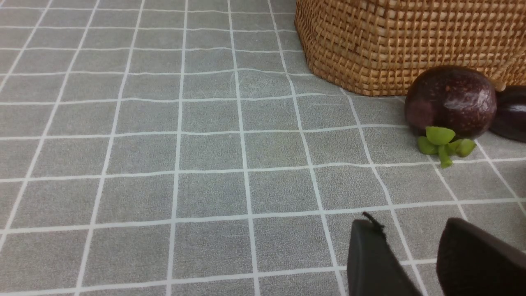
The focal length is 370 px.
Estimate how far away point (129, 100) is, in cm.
30.1
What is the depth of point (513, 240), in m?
0.239
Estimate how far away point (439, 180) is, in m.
0.270
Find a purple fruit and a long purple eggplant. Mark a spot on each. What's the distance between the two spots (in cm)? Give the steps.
Purple fruit: pixel (450, 100), depth: about 25.4 cm
Long purple eggplant: pixel (508, 126), depth: about 29.0 cm
Offset in the image plane: about 6.5 cm
Depth offset = 29.0 - 25.4 = 3.6 cm
Total distance = sqrt(offset in the image plane^2 + depth offset^2) = sqrt(6.5^2 + 3.6^2) = 7.4 cm
